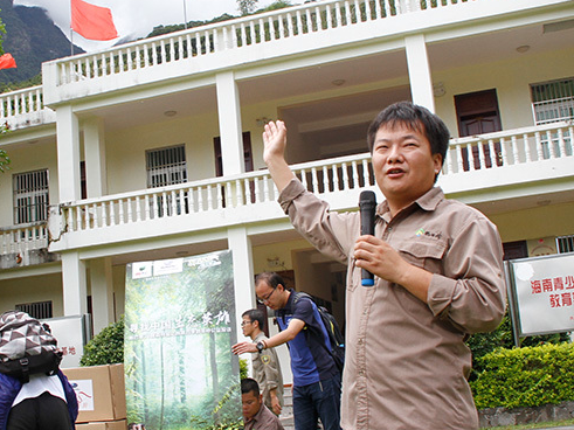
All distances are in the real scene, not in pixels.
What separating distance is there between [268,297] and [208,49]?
10.9m

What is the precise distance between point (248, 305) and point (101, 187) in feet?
16.6

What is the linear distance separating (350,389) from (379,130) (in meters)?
0.76

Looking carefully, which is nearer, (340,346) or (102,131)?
(340,346)

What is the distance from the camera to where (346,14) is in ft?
48.5

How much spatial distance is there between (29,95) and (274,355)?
1183cm

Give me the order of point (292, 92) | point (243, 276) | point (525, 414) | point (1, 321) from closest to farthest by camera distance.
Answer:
point (1, 321), point (525, 414), point (243, 276), point (292, 92)

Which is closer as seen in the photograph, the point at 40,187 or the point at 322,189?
the point at 322,189

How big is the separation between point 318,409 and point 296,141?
13516 millimetres

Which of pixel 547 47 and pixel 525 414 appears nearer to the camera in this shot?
pixel 525 414

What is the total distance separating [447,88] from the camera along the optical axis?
16521 mm

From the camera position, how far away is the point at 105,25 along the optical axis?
56.8ft

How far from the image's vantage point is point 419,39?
47.2 ft

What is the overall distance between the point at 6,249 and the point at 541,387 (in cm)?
1197

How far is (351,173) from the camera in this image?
16.0 metres

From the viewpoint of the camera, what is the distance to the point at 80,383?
5.55 metres

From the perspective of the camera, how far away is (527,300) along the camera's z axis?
10.6m

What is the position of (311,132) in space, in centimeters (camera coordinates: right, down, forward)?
(60, -206, 1886)

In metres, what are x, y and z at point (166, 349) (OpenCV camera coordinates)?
(-0.98, 1.10, 5.99)

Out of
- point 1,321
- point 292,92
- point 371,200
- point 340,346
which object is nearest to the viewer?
point 371,200

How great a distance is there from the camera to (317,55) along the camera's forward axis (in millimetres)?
14851

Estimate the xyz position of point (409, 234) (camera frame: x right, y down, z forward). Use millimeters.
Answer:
(342, 55, 2131)

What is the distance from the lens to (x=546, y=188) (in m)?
13.8
